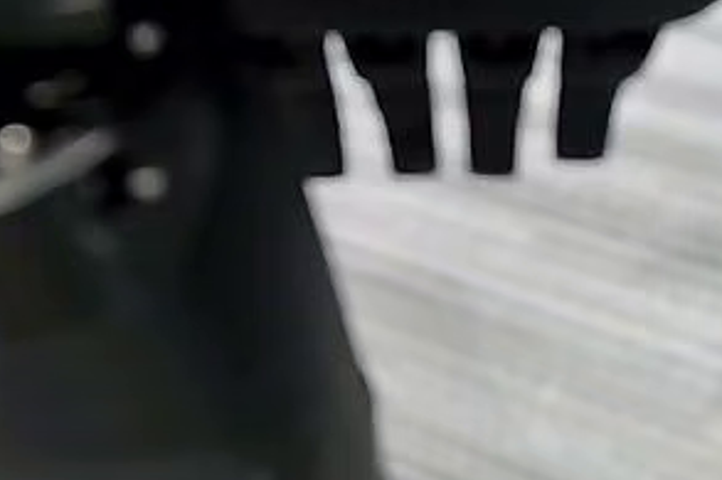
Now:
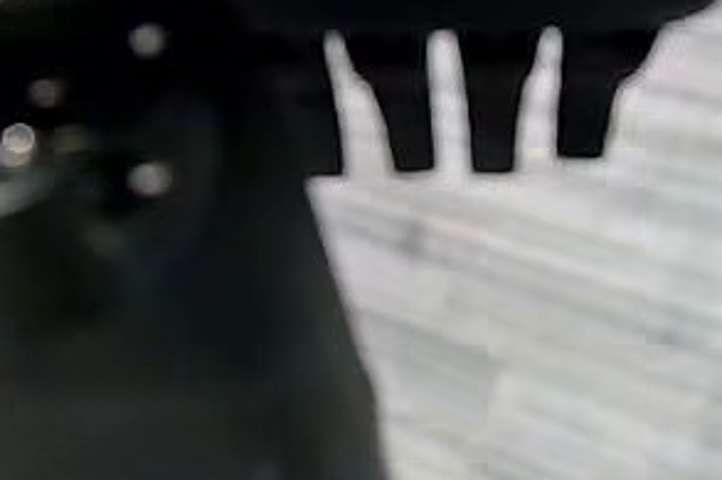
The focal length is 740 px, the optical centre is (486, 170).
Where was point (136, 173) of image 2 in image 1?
on the gripper
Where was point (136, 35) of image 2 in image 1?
on the gripper
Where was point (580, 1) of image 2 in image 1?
on the gripper
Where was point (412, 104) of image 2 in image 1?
on the gripper
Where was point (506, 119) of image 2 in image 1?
on the gripper
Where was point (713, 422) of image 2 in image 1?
[365, 324]
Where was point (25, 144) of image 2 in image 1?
on the gripper
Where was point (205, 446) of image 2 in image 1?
on the gripper
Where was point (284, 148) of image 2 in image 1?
on the gripper
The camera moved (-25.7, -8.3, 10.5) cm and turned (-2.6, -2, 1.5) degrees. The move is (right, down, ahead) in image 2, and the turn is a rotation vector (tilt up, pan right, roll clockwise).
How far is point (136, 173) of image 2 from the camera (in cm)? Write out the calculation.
Match in image 1: it moves with the camera, so can't triangulate
Estimated depth ≈ 5.7 cm
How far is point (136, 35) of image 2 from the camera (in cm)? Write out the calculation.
Match in image 1: it moves with the camera, so can't triangulate
Estimated depth ≈ 5.9 cm
